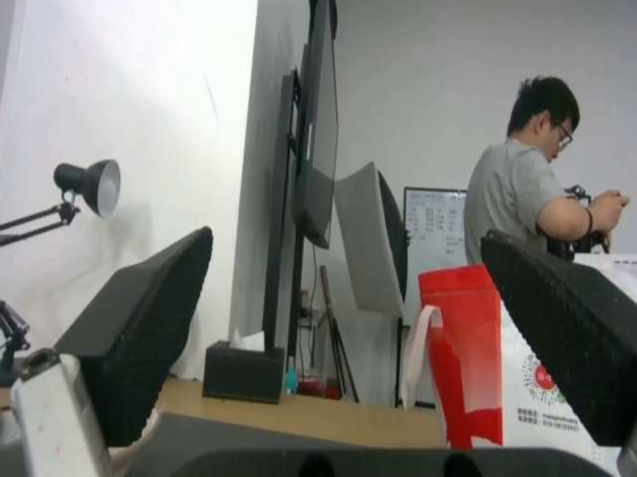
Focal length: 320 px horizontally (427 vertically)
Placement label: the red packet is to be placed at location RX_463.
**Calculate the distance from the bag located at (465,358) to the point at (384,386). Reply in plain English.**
Close to 112.8 inches.

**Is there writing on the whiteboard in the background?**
Yes, there is.

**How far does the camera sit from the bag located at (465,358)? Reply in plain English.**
It's 16.2 inches away.

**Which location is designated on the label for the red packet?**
The designated location for the red packet is RX_463.

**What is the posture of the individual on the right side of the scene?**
The individual is upright, with the head bent downwards.

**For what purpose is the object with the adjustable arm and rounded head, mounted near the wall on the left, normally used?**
Providing light

